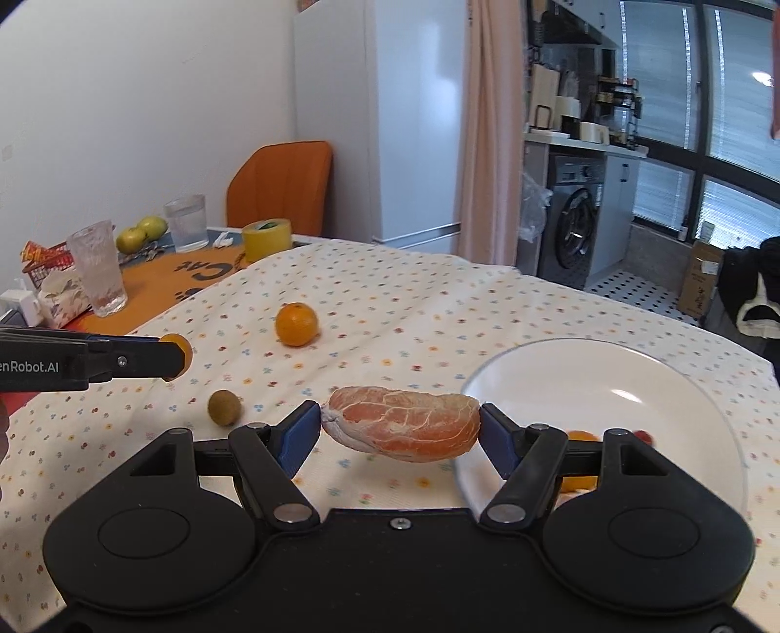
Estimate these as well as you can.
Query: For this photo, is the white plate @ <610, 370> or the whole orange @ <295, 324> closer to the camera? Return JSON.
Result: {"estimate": "white plate"}
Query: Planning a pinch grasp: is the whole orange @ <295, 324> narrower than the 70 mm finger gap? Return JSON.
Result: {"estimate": true}
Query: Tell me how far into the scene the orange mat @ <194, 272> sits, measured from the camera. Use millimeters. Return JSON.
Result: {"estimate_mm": 507}
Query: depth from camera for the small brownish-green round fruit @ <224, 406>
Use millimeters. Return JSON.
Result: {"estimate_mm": 239}
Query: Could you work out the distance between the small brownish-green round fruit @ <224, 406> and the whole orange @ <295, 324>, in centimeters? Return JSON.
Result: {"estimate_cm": 10.6}
